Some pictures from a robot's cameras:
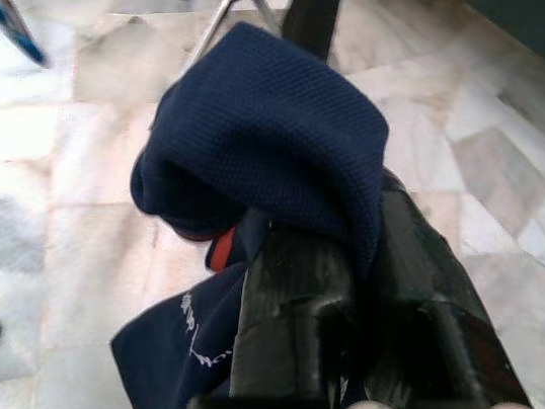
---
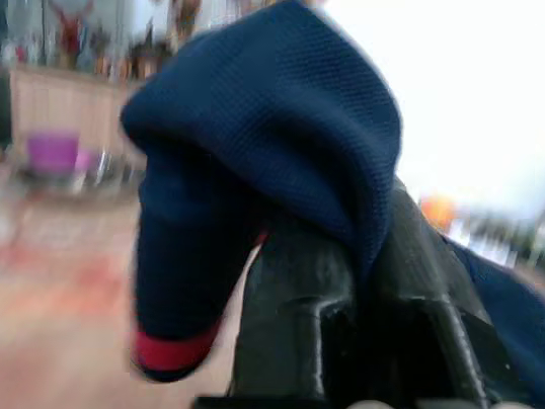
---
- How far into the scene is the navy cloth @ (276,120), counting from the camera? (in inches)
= 2.3
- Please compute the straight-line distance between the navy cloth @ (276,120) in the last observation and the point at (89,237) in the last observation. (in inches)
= 19.7
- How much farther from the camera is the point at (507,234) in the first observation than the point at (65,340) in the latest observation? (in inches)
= 28.7
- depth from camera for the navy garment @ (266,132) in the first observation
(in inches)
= 2.2
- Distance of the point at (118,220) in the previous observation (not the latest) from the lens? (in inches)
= 33.2
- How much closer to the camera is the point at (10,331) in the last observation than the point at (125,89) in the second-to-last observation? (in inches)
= 27.1
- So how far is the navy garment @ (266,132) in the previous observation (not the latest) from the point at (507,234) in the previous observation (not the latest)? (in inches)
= 45.7
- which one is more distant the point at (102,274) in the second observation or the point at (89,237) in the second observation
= point at (89,237) in the second observation
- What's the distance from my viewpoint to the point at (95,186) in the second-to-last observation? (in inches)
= 34.3
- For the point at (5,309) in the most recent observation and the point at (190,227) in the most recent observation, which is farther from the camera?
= point at (5,309) in the most recent observation
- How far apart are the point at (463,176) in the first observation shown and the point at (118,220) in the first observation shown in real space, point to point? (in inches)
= 35.0
